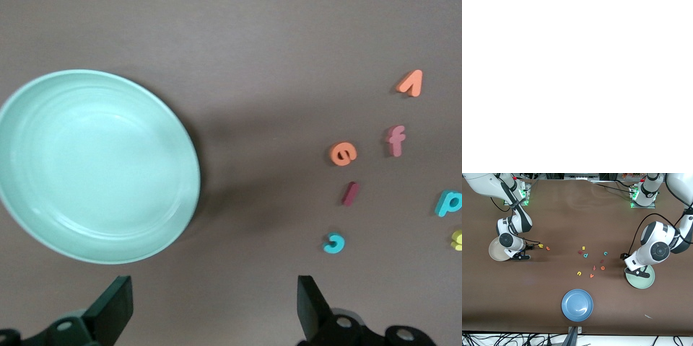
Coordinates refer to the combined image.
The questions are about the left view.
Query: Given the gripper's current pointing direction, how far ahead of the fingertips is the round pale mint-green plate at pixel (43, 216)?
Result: 12.7 centimeters
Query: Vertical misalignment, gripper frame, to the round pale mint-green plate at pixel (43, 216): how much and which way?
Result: 0.9 centimeters up
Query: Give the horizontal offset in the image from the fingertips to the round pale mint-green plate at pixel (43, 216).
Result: 18.8 centimeters to the left
